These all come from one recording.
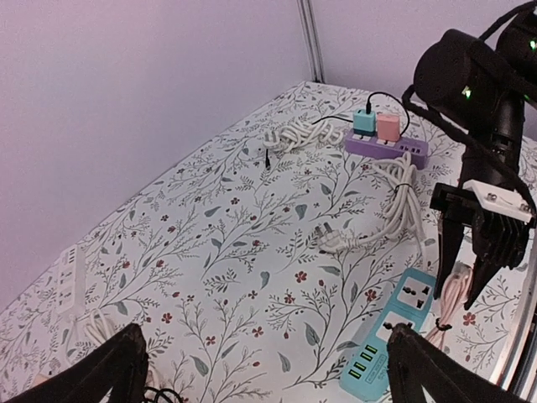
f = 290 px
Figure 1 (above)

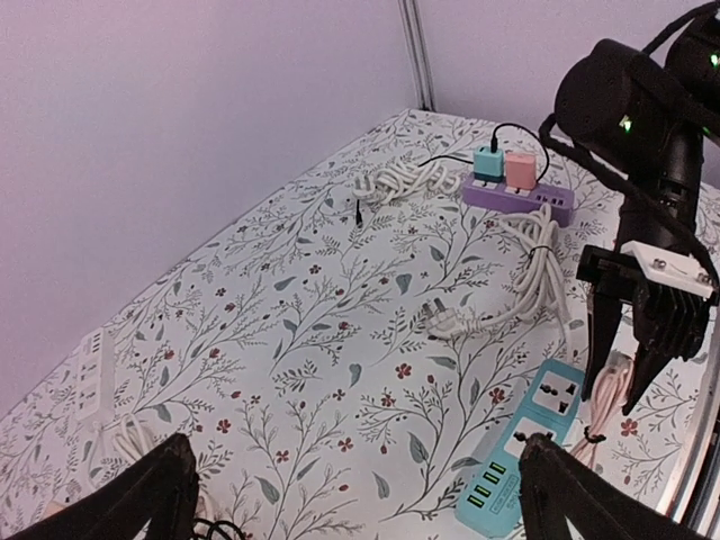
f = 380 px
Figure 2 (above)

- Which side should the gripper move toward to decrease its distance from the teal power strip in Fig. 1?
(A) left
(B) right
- B
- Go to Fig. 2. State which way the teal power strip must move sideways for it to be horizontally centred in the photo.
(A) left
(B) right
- A
